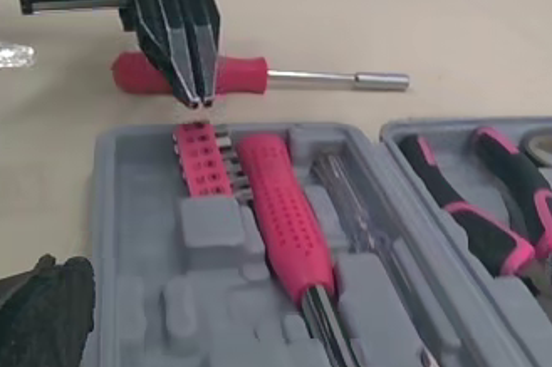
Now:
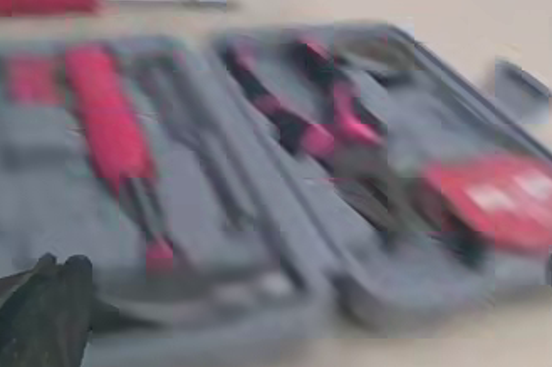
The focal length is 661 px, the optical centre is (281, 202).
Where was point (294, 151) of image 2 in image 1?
[493, 267]
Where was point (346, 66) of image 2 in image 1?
[540, 166]
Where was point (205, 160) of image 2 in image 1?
[395, 272]
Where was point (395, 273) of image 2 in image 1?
out of view
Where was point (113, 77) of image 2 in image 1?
[290, 170]
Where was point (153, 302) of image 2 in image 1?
out of view
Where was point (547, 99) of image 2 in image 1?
out of view
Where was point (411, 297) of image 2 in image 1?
out of view
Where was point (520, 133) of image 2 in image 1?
out of view
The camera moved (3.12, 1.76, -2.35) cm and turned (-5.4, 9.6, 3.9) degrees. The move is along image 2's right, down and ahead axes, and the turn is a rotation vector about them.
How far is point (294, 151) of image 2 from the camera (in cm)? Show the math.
Same point in image 1: (493, 267)
Lens distortion: small
Corrected for the turn = (493, 267) rotated by (5.4, -9.6, -3.9) degrees = (377, 193)
Disparity in x = 377 − 294 = 83 px
Pixels from centre = 377 − 281 = 96 px
Depth = (focal length × move right − pixels from centre × move ahead) ÷ disparity = (661 × 3.12 − 96 × (-2.35)) ÷ 83 = (2062.32 − (-225.6)) ÷ 83 = 2287.92 ÷ 83 = 27.6 cm
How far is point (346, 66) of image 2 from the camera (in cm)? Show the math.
Same point in image 1: (540, 166)
Lens distortion: small
Corrected for the turn = (540, 166) rotated by (5.4, -9.6, -3.9) degrees = (416, 93)
Disparity in x = 416 − 346 = 70 px
Pixels from centre = 416 − 281 = 135 px
Depth = (focal length × move right − pixels from centre × move ahead) ÷ disparity = (661 × 3.12 − 135 × (-2.35)) ÷ 70 = (2062.32 − (-317.25)) ÷ 70 = 2379.57 ÷ 70 = 34.0 cm
